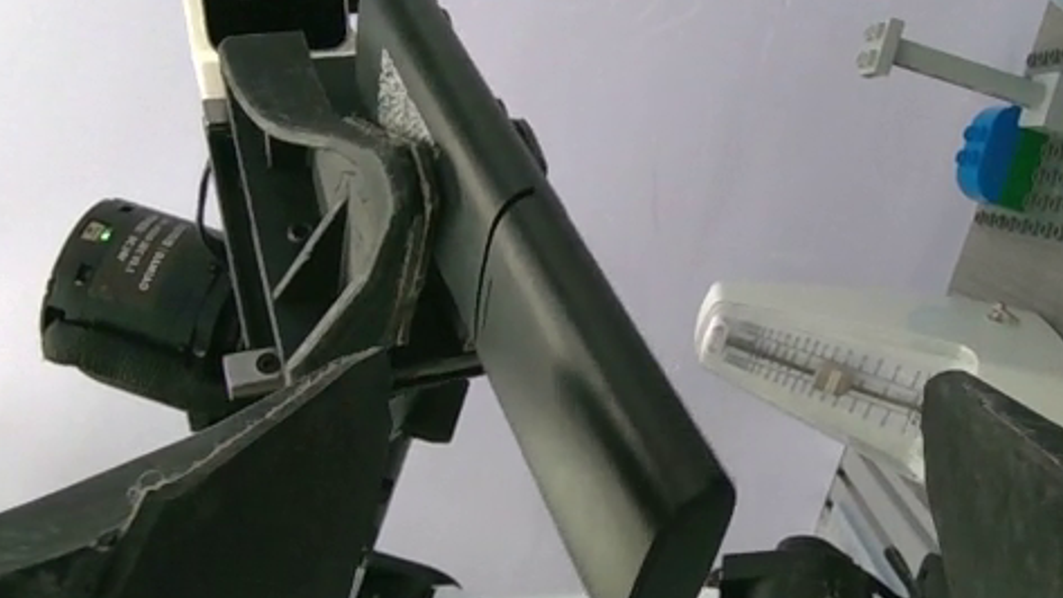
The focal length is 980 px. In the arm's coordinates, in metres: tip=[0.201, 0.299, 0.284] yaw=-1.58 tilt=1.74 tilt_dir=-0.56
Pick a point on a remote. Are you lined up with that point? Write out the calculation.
Remote: pixel (556, 318)
Where the gripper would land if lowered vertically: (650, 385)
Error right in the picture ≈ 0.007 m, ignoring height (the point only appears left of the landing spot because of the viewpoint)
Error up in the picture ≈ -0.004 m
Picture right, in the arm's axes = (cos(yaw), sin(yaw)) = (cos(-1.58), sin(-1.58)) = (-0.009, -1.000)
Picture up, in the arm's axes = (-sin(yaw), cos(yaw)) = (1.000, -0.009)
Move = error right * picture right + error up * picture up = 0.007 * (-0.009, -1.000) + (-0.004) * (1.000, -0.009) = (-0.004, -0.007) m
Target = tip + move = (0.201, 0.299) + (-0.004, -0.007) = (0.197, 0.292) m
Length of the move = sqrt((-0.004)^2 + (-0.007)^2) = 0.008 m
Lined up (within 0.02 m)? 0.008 < 0.02, so yes
